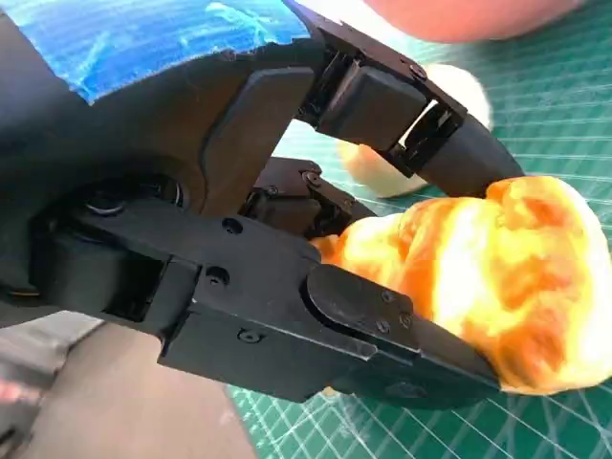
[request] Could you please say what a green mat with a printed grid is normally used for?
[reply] It is normally used to protect a work surface while cutting and to help line things up.
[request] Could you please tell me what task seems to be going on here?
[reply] A black robotic hand seems to be grasping a piece of bread or a bread-like object.
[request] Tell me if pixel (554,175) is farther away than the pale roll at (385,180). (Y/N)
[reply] N
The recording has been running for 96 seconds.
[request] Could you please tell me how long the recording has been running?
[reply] The recording has been running for 96 seconds.
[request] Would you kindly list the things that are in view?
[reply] Black robotic hand, blue tape, orange bread-like object, pale rounded object, pinkish object, green gridded mat
